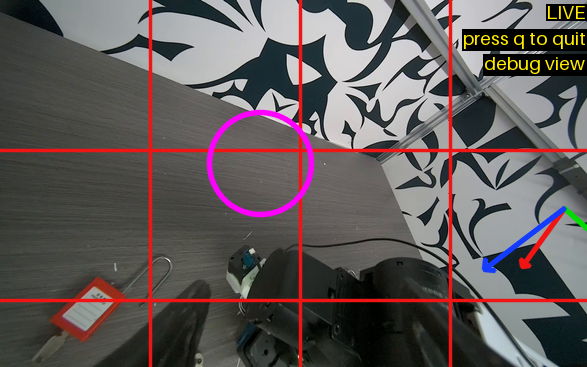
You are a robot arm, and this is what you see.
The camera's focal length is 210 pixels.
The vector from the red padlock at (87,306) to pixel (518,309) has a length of 974 millimeters.
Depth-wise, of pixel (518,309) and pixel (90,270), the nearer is pixel (90,270).
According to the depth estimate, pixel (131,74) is 411 millimeters from the camera.
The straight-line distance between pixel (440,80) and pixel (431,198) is 413 millimeters.
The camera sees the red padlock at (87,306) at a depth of 221 millimeters.
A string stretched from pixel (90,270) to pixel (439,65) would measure 896 millimeters.
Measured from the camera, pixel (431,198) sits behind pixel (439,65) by 190 millimeters.
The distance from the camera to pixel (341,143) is 843 millimeters.
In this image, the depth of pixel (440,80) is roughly 689 millimeters.
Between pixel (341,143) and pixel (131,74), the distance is 670 millimeters.
